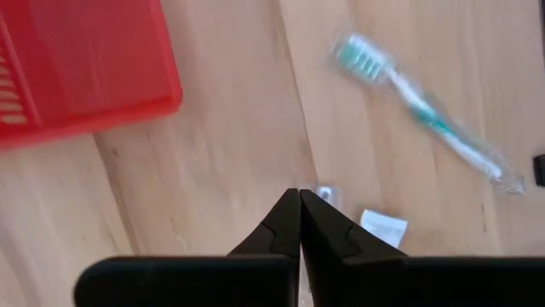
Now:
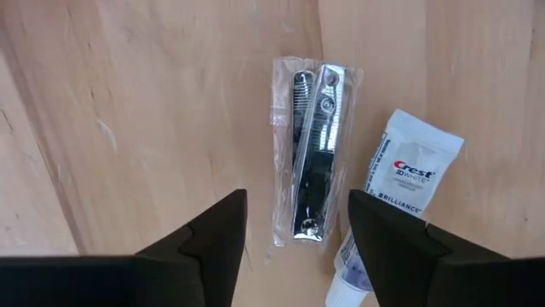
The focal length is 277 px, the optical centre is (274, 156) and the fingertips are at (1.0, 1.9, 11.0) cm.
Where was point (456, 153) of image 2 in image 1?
[404, 228]
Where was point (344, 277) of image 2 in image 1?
out of view
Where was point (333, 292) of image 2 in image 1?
out of view
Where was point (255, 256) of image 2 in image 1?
out of view
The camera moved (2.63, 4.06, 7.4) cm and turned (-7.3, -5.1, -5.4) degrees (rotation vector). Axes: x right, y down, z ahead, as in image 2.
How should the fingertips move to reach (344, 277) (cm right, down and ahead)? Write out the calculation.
Same point in image 1: out of view, so can't triangulate
Depth ≈ 13.0 cm
Right of the camera = (x − centre x) × depth ÷ focal length = (344 − 274) × 13.0 ÷ 277 = 3.3 cm
Down from the camera = (y − centre y) × depth ÷ focal length = (277 − 156) × 13.0 ÷ 277 = 5.7 cm
Offset = (right, down, depth) − fingertips = (3.3, 5.7, 13.0) − (1.0, 1.9, 11.0) = (2.3, 3.8, 2.0) cm
Would the fingertips close on that exact spot? no
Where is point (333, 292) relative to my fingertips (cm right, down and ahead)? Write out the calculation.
Same point in image 1: out of view, so can't triangulate
Depth ≈ 13.7 cm
Right of the camera = (x − centre x) × depth ÷ focal length = (333 − 274) × 13.7 ÷ 277 = 2.9 cm
Down from the camera = (y − centre y) × depth ÷ focal length = (292 − 156) × 13.7 ÷ 277 = 6.7 cm
Offset = (right, down, depth) − fingertips = (2.9, 6.7, 13.7) − (1.0, 1.9, 11.0) = (1.9, 4.8, 2.7) cm
Would the fingertips close on that exact spot? no
